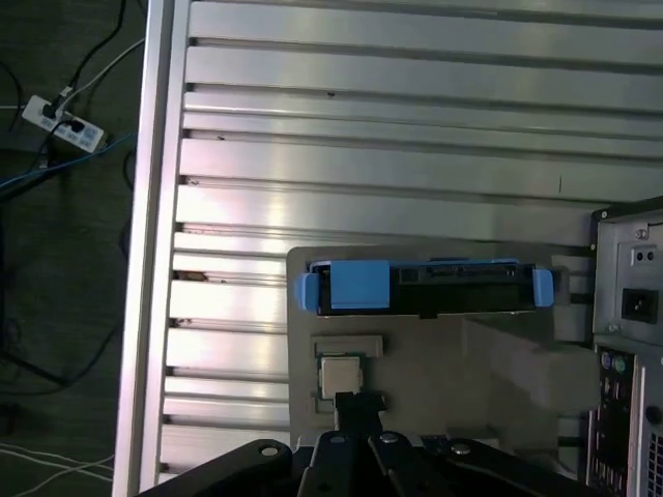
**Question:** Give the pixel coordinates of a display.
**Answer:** can't see any display

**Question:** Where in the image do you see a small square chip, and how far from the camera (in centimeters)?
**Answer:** (x=340, y=376), 31.8 cm

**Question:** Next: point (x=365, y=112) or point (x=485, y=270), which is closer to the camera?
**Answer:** point (x=485, y=270)

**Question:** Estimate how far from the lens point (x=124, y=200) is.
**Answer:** approx. 118.4 cm

